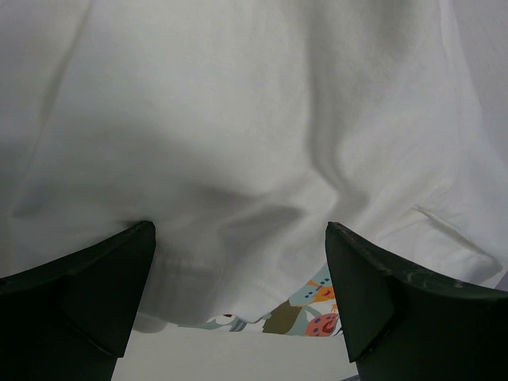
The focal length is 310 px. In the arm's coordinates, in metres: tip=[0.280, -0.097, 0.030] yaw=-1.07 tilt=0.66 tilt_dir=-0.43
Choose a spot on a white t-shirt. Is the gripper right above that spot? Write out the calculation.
White t-shirt: pixel (239, 125)
Where the gripper would land: (214, 205)
Offset right in the image ≈ 0.016 m
Offset up in the image ≈ 0.041 m
Image right, in the arm's axes = (cos(yaw), sin(yaw)) = (cos(-1.07), sin(-1.07)) = (0.480, -0.877)
Image up, in the arm's axes = (-sin(yaw), cos(yaw)) = (0.877, 0.480)
Move = offset right × image right + offset up × image up = 0.016 × (0.480, -0.877) + 0.041 × (0.877, 0.480) = (0.044, 0.006) m
Target = tip + move = (0.280, -0.097) + (0.044, 0.006) = (0.324, -0.091) m
Distance to move = √(0.044² + 0.006²) = 0.044 m
Lined up (within 0.02 m)? 0.044 ≥ 0.02, so no
